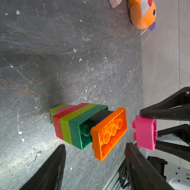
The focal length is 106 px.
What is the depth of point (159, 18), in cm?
61.5
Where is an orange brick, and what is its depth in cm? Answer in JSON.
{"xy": [110, 133], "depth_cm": 11.8}
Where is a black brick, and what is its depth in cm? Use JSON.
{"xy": [99, 117], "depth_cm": 12.9}
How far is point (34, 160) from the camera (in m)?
0.178
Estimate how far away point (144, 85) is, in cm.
72.3
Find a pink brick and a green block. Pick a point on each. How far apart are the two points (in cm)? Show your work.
Pink brick: pixel (145, 132), depth ≈ 12.3 cm
Green block: pixel (75, 124), depth ≈ 12.0 cm
Gap across the image ≈ 8.1 cm
Depth gap = 12.3 - 12.0 = 0.3 cm
Straight-line distance = √(gap across the image² + depth gap²) = √(8.1² + 0.3²) = 8.1 cm
